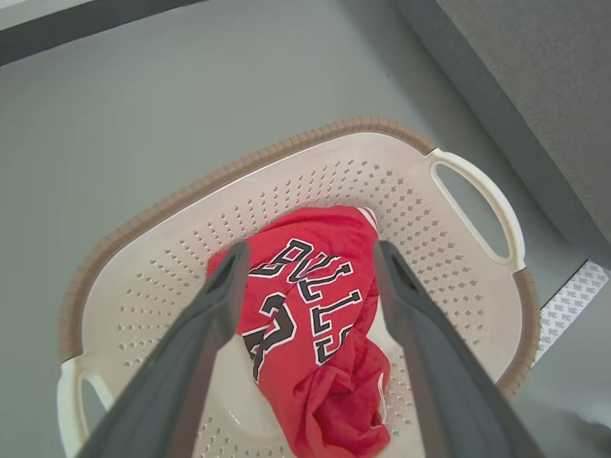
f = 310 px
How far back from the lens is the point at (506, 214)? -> about 7.0 inches
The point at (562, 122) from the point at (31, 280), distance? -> about 19.8 inches
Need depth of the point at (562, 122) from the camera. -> about 10.6 inches
